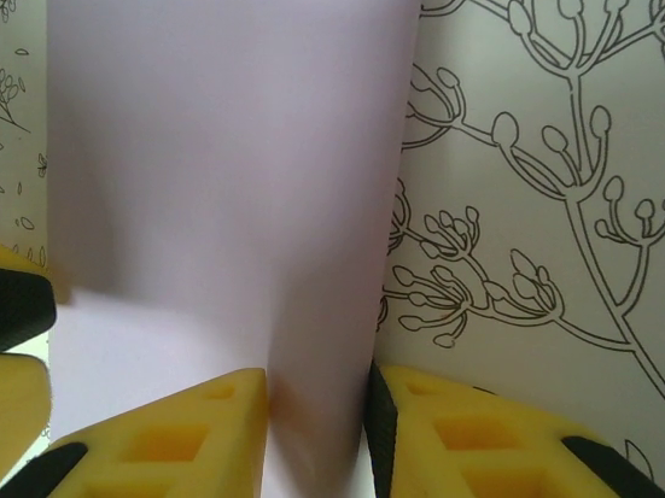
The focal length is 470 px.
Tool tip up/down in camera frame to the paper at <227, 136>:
up
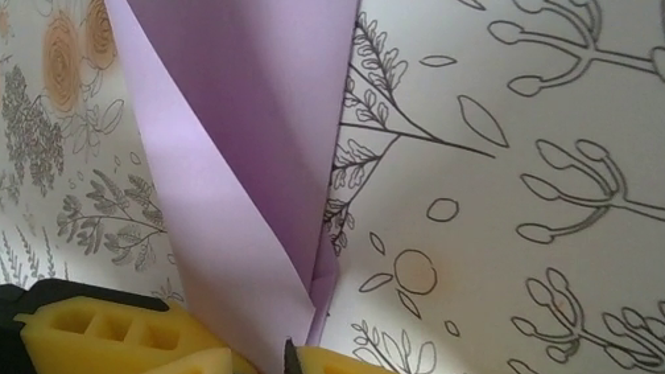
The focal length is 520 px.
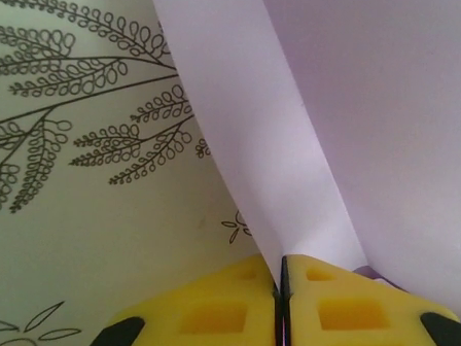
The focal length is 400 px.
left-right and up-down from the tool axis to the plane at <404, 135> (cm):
right: 3, up: 3
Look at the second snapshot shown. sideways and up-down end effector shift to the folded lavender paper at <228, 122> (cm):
left: 1, up: 3
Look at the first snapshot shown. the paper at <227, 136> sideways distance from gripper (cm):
left: 2
